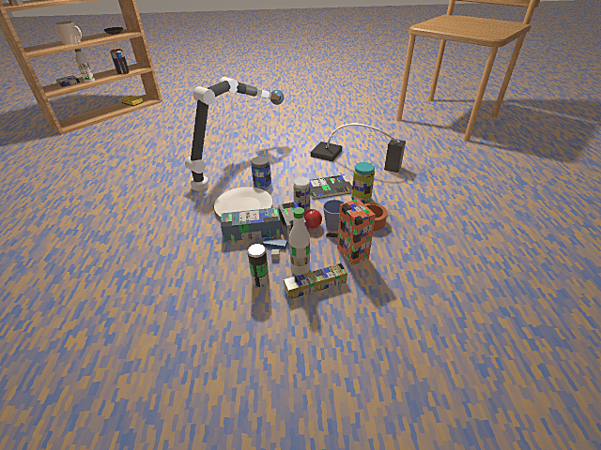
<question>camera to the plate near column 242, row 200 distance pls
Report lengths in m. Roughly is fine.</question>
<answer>~1.4 m.</answer>
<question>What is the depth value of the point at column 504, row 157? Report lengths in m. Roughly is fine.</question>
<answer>~1.6 m.</answer>
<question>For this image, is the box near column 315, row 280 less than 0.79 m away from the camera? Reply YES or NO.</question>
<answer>NO.</answer>
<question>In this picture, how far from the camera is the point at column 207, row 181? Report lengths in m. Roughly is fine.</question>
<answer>~1.5 m.</answer>
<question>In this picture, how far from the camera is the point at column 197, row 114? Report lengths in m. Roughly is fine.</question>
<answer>~1.3 m.</answer>
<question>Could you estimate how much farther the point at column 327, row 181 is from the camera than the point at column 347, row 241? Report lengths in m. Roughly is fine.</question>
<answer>~0.4 m.</answer>
